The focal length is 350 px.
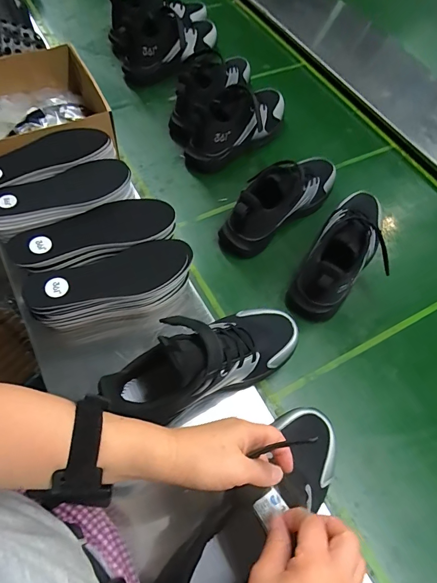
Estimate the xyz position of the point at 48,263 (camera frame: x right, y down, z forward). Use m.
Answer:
(-0.225, -0.037, 0.469)

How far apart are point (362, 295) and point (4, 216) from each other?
54.3 cm

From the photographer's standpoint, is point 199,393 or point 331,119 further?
point 331,119

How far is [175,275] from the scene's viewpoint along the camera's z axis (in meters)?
0.474

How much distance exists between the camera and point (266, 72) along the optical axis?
32.81 inches

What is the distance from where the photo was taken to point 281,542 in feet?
0.890

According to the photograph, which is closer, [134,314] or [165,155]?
[134,314]

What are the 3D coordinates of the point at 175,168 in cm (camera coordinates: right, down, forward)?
(-8.4, -24.1, 69.6)

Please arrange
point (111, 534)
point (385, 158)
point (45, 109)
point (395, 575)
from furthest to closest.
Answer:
1. point (385, 158)
2. point (45, 109)
3. point (395, 575)
4. point (111, 534)

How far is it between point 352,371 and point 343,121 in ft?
1.882

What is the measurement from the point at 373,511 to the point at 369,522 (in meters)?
0.015

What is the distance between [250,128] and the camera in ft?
2.257

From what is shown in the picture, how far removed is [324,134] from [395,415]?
578mm

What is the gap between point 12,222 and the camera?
0.480 metres

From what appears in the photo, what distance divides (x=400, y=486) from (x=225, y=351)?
295 mm

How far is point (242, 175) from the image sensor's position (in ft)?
2.223

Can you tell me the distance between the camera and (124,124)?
759mm

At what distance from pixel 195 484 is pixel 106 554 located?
126 mm

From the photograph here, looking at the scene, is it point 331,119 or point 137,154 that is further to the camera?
point 331,119

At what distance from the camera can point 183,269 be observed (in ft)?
1.587

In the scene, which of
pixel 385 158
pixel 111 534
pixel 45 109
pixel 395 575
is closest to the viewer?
pixel 111 534

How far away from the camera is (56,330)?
49.3 centimetres

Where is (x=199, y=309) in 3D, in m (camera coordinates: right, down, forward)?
(-0.028, 0.027, 0.535)
